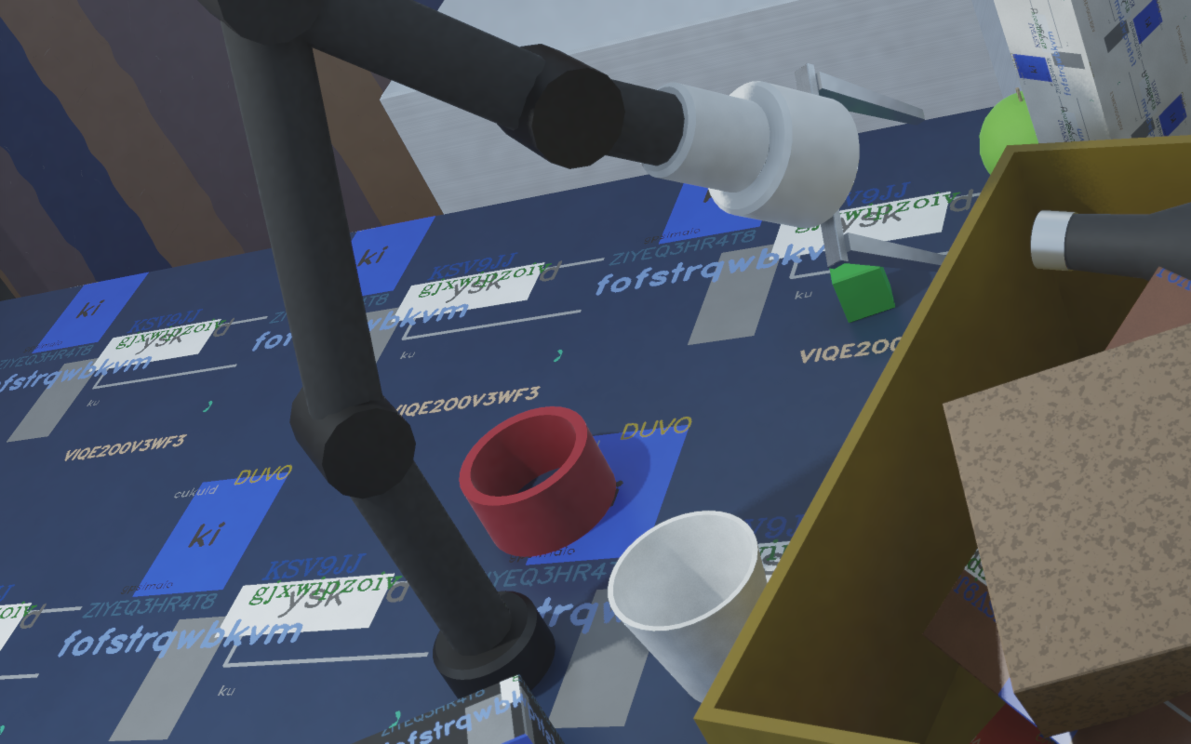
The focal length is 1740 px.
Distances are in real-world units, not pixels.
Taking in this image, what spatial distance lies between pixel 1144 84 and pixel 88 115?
8.216 ft

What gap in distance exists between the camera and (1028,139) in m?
1.162

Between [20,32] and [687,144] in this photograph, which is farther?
[20,32]

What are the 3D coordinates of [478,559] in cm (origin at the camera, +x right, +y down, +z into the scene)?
(-7.7, 12.4, 115.1)

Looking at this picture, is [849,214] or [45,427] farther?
[45,427]

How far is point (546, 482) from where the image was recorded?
43.40 inches

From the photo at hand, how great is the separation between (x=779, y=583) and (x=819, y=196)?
287mm

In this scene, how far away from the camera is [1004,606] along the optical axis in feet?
2.381

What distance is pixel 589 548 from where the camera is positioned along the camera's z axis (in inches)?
43.81

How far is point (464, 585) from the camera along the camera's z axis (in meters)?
0.997

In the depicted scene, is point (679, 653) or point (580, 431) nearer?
point (679, 653)

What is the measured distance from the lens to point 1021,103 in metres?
1.175

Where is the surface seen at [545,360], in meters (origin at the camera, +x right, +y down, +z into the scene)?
(-0.037, -0.009, 1.301)

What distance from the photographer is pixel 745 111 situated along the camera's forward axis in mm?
954

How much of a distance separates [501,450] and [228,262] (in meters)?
0.582

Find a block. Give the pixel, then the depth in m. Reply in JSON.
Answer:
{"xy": [862, 290], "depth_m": 1.165}

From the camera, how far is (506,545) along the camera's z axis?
1134 mm

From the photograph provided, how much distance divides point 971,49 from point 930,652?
133.2 centimetres

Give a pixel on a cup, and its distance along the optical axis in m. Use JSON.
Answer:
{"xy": [688, 588], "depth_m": 0.991}
